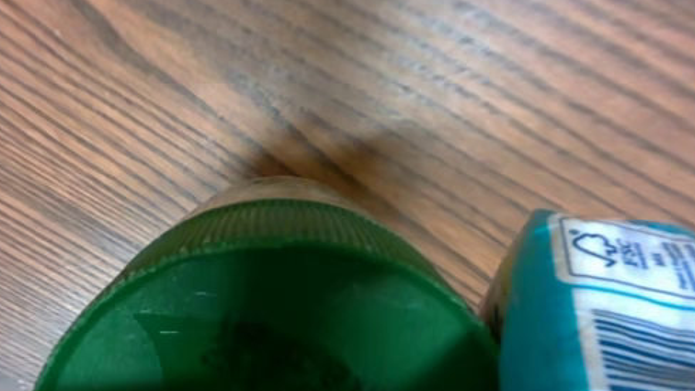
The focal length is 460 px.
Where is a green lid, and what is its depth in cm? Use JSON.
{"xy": [271, 370], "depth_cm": 6.9}
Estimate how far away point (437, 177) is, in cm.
16.2
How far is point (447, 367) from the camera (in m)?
0.072
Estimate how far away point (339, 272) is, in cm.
6.7
